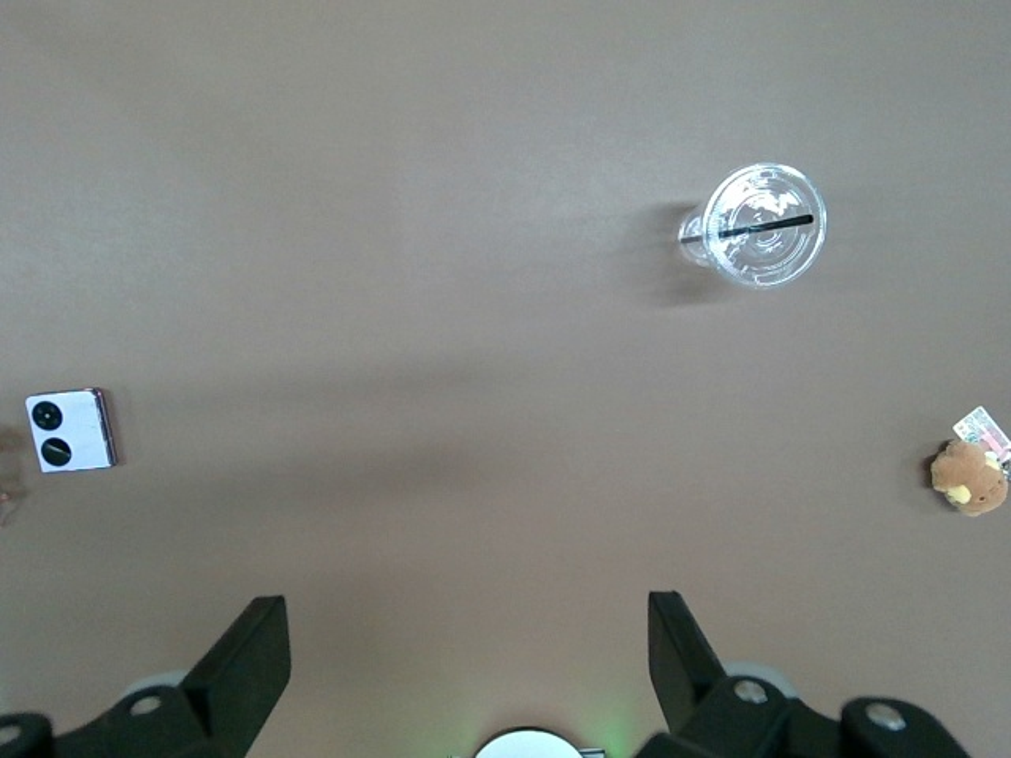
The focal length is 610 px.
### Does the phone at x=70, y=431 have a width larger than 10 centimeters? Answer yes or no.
no

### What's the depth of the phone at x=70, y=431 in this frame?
25.1 inches

